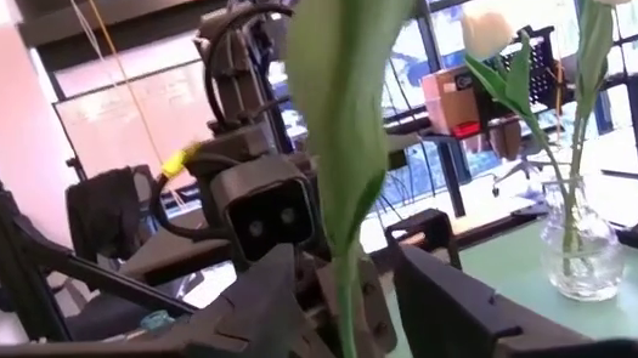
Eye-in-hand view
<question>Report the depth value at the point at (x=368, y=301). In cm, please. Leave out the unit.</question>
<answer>19</answer>
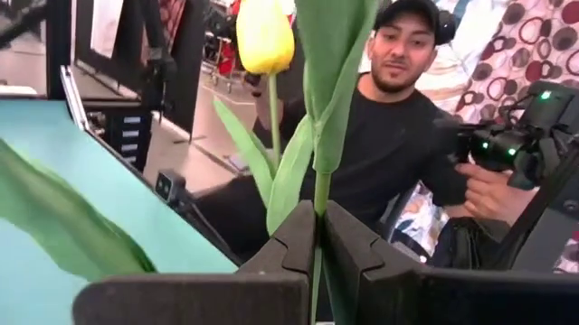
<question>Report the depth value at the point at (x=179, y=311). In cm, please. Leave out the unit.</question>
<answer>4</answer>
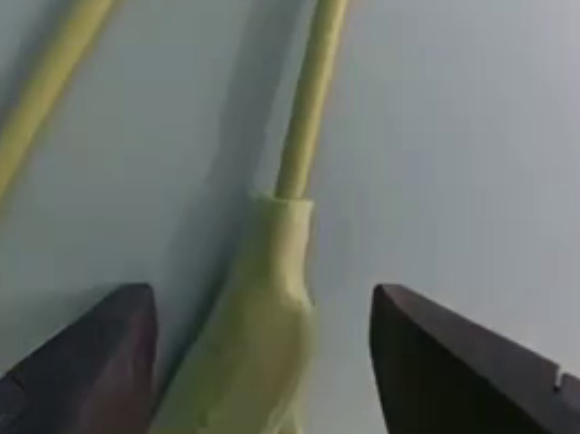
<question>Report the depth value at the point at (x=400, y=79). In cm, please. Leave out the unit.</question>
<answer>10</answer>
